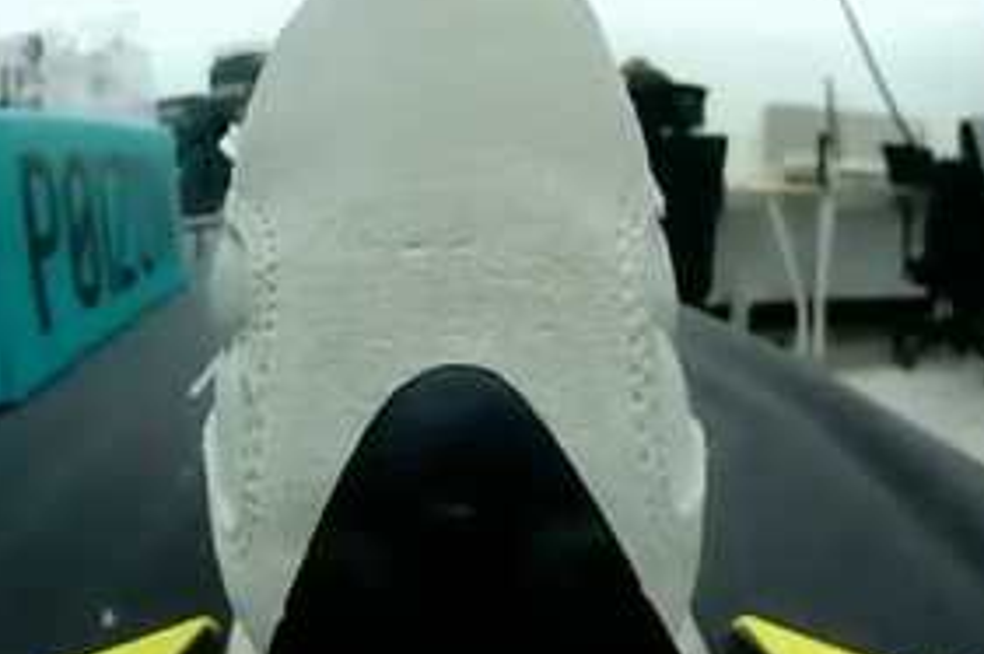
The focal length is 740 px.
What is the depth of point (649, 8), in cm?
303.1
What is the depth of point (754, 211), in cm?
327.1
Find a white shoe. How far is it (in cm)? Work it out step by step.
Location: (442, 204)
Opposite edges: (223, 354), (670, 328)
Size in the image = √((670 − 223)² + (354 − 328)²) = 448 px
Real size ≈ 6.3 cm
Depth = focal length × real size ÷ size in the image = 740 × 6.3 ÷ 448 = 10.4 cm
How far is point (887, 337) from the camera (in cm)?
328.5
